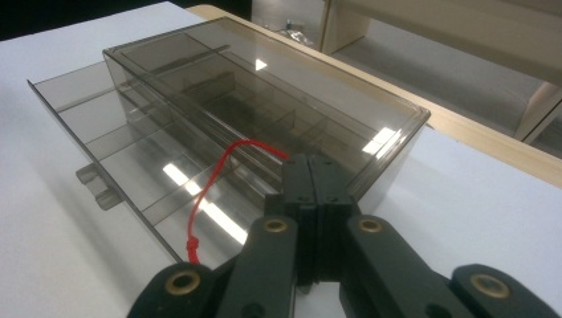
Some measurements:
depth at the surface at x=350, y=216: 79mm
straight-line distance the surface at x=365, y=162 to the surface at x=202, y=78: 160mm
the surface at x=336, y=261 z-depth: 80mm
